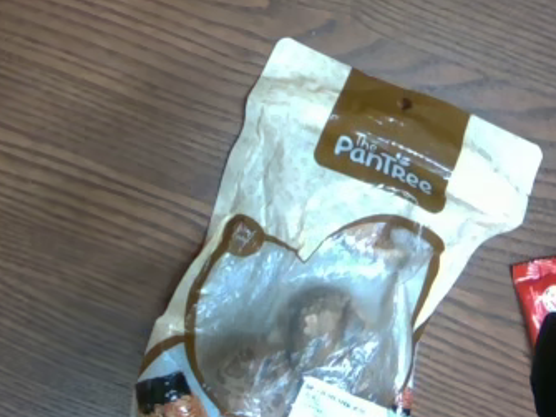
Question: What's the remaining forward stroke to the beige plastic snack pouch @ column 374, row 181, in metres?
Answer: Approximately 0.164 metres.

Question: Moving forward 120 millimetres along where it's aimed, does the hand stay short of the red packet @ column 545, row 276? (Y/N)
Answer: Y

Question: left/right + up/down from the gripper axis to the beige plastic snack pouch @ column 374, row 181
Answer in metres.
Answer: It's 0.064 metres to the right and 0.060 metres down.

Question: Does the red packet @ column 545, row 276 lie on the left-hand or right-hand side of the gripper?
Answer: Right, that's it.

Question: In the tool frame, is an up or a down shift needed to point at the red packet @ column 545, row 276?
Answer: In the tool frame, the vertical direction toward the red packet @ column 545, row 276 is down.

